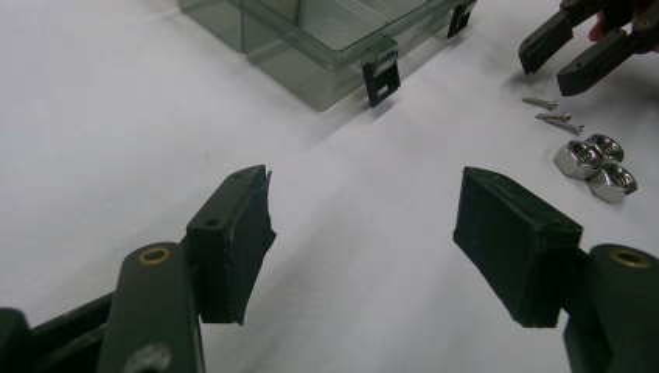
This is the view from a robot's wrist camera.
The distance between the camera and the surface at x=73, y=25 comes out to 0.19m.
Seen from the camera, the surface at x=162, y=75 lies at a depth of 0.19m.
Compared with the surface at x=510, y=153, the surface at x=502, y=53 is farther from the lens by 0.07m.
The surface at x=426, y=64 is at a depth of 0.24m.
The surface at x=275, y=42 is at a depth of 0.18m.
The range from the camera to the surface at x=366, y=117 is 0.20m.
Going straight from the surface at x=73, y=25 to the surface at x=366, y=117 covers 0.18m.
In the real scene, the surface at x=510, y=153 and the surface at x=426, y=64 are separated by 0.09m, point to point.
